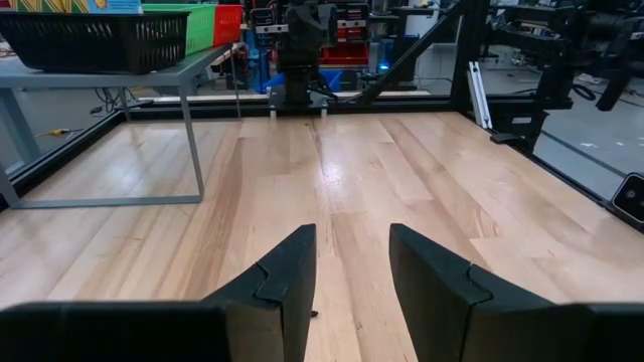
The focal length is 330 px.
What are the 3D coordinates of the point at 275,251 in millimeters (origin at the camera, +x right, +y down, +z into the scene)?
(-13, 17, 83)

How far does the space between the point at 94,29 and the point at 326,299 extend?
32.4 centimetres

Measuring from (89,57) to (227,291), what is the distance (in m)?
0.36

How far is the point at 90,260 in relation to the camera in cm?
31.2

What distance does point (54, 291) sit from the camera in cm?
28.0

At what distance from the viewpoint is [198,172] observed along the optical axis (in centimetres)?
38.9

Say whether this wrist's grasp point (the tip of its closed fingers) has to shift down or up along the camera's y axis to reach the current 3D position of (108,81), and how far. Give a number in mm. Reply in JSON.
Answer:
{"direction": "up", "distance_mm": 121}

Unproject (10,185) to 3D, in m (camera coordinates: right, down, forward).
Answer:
(-0.372, 0.002, 0.382)

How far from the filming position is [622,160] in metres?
2.41

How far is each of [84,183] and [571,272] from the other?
0.58m

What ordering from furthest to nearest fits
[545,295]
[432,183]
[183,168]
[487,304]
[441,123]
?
[441,123] > [183,168] > [432,183] > [545,295] > [487,304]

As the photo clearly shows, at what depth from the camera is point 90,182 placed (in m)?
0.45

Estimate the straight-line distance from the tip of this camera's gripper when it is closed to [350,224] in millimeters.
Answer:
258

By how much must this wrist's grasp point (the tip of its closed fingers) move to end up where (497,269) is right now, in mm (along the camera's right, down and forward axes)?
(152, 62, 194)

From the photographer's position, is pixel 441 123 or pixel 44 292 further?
pixel 441 123

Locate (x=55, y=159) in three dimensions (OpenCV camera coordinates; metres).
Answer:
(-0.399, -0.037, 0.479)

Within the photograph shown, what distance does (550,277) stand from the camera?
0.30 metres

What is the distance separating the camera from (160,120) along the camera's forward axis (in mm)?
672

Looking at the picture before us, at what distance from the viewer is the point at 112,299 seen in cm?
27.2

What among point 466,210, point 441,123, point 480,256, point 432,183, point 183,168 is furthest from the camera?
point 441,123

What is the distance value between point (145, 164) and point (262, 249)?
0.28 metres

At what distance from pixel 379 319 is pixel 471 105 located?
0.60 m

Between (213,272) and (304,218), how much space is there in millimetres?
116

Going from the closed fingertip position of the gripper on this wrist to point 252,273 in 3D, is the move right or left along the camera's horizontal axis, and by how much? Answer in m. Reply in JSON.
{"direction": "left", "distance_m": 0.026}

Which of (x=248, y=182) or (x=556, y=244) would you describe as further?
(x=248, y=182)

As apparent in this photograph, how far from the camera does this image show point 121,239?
339 millimetres

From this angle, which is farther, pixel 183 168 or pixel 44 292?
pixel 183 168
